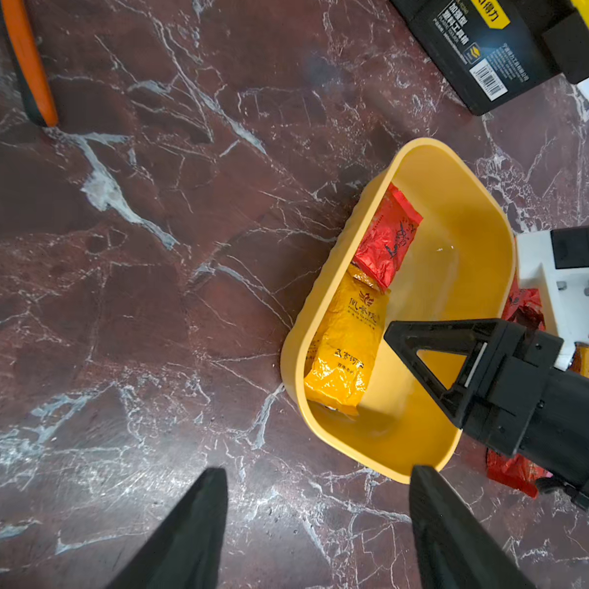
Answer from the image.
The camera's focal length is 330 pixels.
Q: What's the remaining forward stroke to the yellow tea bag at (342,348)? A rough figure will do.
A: 6 inches
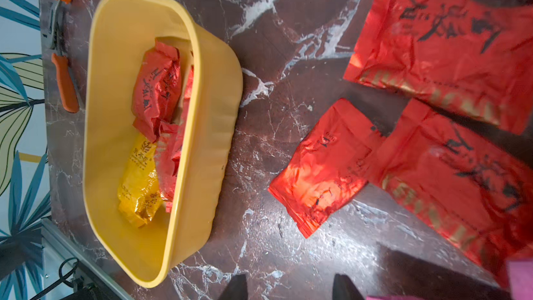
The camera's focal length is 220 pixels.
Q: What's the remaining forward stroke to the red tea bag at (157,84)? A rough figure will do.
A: 7 inches
